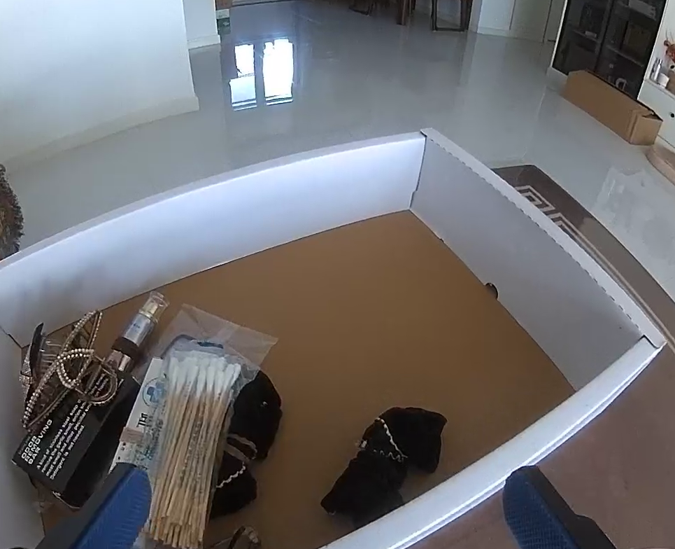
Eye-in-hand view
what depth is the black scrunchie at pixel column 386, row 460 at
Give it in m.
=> 0.25
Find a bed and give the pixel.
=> not in this picture
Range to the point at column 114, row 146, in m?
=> 1.82
